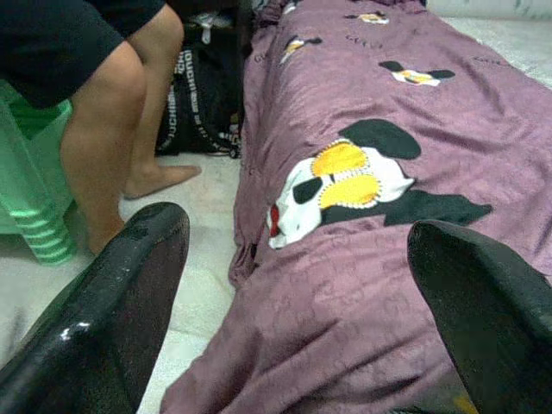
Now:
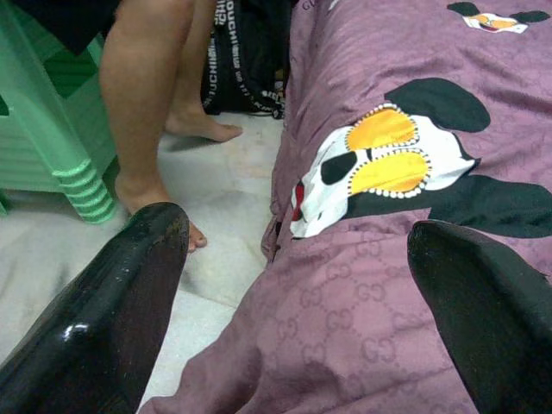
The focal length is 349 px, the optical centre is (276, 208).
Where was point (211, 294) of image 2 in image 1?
[182, 326]
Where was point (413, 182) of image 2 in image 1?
[370, 196]
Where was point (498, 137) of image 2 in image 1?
[428, 162]
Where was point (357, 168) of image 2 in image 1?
[324, 189]
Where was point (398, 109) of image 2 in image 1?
[350, 142]
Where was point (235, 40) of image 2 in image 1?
[193, 87]
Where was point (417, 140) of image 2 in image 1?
[368, 165]
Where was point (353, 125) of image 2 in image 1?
[315, 156]
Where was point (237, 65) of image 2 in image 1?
[196, 110]
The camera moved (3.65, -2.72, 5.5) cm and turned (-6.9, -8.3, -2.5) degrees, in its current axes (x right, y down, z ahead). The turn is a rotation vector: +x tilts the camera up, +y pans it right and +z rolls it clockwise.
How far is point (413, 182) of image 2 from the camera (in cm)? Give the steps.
Same point in image 1: (370, 196)
Lens distortion: small
Corrected for the turn = (370, 196) rotated by (6.9, 8.3, 2.5) degrees = (430, 157)
Parallax in y = 157 - 182 = -25 px
Pixels from centre = 157 - 208 = -51 px
Depth = (focal length · move down - pixels from centre · move ahead) / parallax = (349 · (-2.72) - (-51) · 5.5) / (-25) = (-949.28 - (-280.5)) / (-25) = -668.78 / (-25) = 26.8 cm
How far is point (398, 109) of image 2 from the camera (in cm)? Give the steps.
Same point in image 1: (350, 142)
Lens distortion: small
Corrected for the turn = (350, 142) rotated by (6.9, 8.3, 2.5) degrees = (412, 98)
Parallax in x = 412 - 398 = 14 px
Pixels from centre = 412 - 276 = 136 px
Depth = (focal length · move right - pixels from centre · move ahead) / parallax = (349 · 3.65 - 136 · 5.5) / 14 = (1273.85 - 748) / 14 = 525.85 / 14 = 37.6 cm
